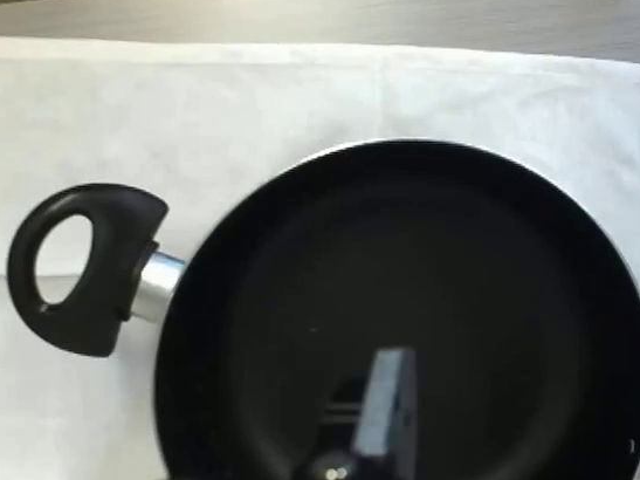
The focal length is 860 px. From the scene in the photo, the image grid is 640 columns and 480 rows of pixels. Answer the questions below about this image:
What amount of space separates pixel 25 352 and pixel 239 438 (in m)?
0.139

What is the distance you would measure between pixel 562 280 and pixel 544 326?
0.034 m

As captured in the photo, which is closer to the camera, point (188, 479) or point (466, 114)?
point (188, 479)

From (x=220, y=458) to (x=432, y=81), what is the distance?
0.248 metres

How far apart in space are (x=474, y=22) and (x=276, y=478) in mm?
294

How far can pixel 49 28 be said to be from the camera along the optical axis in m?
0.539

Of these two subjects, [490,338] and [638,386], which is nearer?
[638,386]

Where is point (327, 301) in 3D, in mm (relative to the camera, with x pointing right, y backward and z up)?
(5, -523, -37)

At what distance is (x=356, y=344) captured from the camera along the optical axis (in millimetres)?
524

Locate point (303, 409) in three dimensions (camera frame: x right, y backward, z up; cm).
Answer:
(-0.9, -53.0, -10.3)

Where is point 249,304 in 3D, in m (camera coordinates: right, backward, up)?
(-0.039, -0.513, -0.038)

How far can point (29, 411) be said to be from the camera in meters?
0.549

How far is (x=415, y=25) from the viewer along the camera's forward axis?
51.5 centimetres

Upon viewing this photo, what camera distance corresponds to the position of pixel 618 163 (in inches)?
19.82

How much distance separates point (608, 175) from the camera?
504mm

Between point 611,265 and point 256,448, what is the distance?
0.234 metres

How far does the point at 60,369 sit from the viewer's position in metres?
0.545

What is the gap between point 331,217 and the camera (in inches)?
20.01

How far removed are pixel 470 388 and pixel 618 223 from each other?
0.136m

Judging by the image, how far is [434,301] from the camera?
0.517 metres
